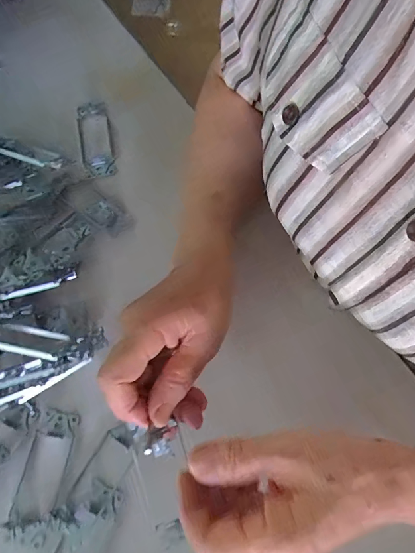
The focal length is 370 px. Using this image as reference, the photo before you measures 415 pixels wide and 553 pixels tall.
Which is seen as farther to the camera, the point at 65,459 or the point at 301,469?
the point at 65,459

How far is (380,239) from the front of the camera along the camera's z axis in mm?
234

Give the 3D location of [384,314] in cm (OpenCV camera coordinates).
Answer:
(11.8, 2.5, 24.5)

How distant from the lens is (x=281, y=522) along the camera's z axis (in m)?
0.212

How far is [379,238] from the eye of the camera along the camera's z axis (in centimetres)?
23.4

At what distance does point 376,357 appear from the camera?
0.351m

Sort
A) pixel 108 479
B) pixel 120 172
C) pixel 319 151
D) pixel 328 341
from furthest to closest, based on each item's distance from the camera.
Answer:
pixel 120 172
pixel 328 341
pixel 108 479
pixel 319 151

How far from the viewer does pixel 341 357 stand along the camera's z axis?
1.184ft

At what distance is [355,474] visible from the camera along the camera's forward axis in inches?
8.61

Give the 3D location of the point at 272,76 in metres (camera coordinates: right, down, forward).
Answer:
(0.045, -0.139, 0.253)

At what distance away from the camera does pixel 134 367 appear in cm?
25.0

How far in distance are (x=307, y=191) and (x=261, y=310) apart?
0.154 meters

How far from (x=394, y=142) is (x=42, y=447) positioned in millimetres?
369

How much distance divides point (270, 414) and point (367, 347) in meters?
0.113

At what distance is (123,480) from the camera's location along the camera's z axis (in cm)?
33.0

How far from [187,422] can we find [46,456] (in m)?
0.145

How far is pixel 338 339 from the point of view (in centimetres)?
36.4

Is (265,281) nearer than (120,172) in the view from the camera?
Yes

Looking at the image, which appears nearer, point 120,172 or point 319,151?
point 319,151

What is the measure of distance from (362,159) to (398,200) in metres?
0.034

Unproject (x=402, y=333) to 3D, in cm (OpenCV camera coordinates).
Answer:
(12.6, 3.7, 24.0)

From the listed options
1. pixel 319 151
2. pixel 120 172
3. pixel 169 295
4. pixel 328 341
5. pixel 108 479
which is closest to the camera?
pixel 319 151

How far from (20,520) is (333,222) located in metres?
0.349
